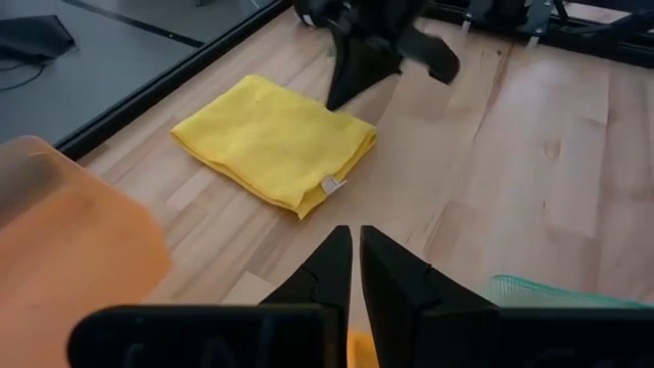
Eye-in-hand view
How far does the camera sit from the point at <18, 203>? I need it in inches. 12.6 inches
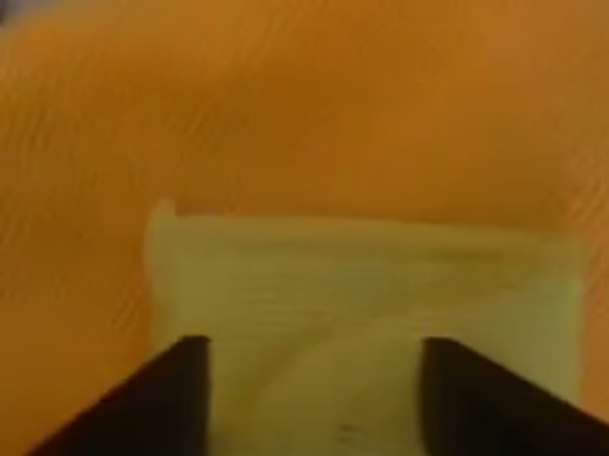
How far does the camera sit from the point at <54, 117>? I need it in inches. 4.9 inches
